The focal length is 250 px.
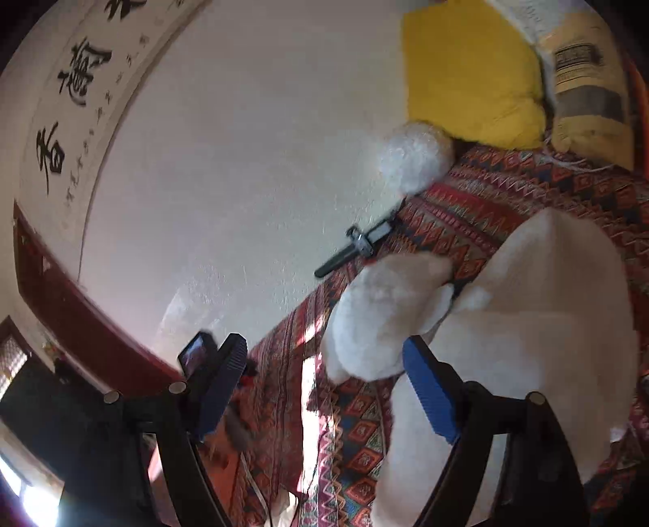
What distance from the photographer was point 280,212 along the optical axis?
25.74 inches

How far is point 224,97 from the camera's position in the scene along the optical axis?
1.650ft

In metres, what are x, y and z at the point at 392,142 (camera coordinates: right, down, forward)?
(0.163, -0.284, 0.497)

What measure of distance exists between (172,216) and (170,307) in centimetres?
36.0

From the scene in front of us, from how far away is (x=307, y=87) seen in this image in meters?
0.50

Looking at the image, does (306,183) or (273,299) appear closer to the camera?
(306,183)

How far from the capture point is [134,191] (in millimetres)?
606

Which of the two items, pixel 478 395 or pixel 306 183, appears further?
pixel 306 183

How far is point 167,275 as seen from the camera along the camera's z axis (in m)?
0.74

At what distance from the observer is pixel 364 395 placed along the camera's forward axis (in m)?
0.29

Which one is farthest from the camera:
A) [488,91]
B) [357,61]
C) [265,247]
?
[265,247]

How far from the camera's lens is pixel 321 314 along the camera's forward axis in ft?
1.71

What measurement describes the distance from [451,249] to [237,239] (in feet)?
1.85

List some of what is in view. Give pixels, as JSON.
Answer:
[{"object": "white plush", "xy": [527, 324]}]

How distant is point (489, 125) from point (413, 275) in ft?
1.21

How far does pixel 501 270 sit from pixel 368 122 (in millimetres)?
517

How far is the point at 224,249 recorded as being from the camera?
703 millimetres

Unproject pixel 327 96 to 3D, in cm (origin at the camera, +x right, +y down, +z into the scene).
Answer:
(1.6, -42.8, 51.4)
